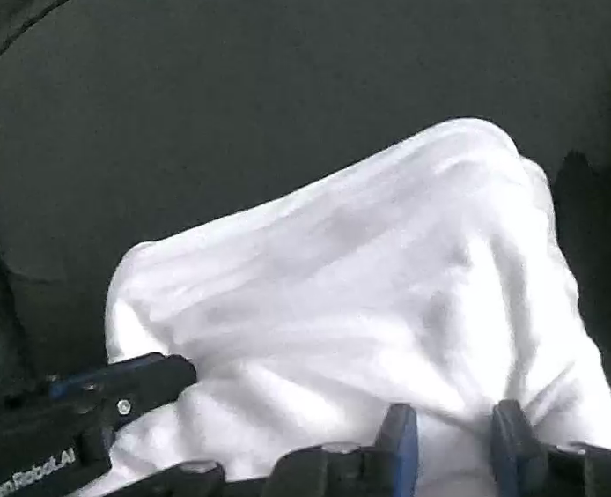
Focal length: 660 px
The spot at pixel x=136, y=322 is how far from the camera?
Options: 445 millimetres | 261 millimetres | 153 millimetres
261 millimetres
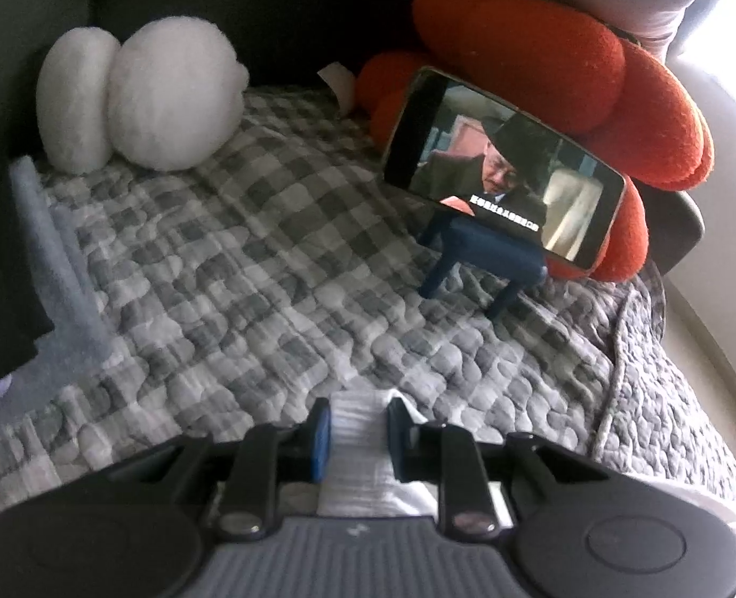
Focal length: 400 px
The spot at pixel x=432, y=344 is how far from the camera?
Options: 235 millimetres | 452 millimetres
235 millimetres
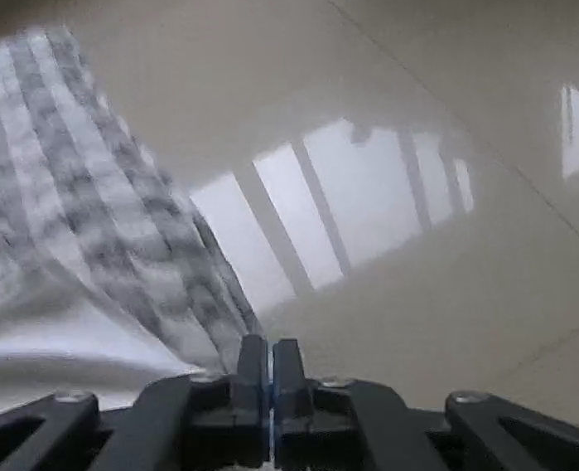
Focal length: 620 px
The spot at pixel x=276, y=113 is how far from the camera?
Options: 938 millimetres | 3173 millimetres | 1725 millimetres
938 millimetres
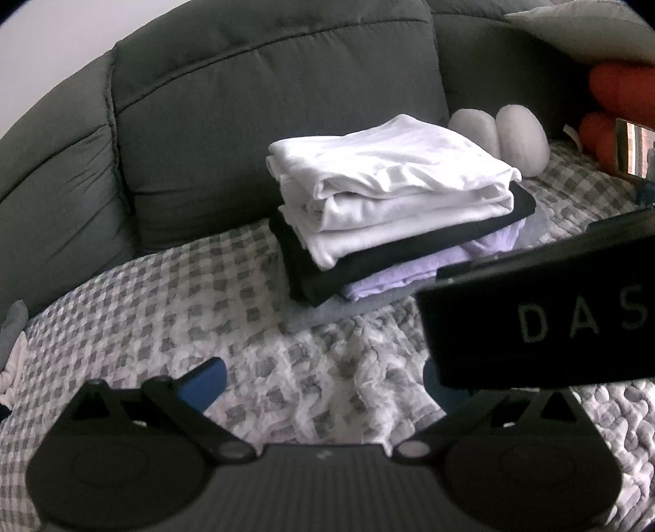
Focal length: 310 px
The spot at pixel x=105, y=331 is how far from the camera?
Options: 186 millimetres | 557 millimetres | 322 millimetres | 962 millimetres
322 millimetres
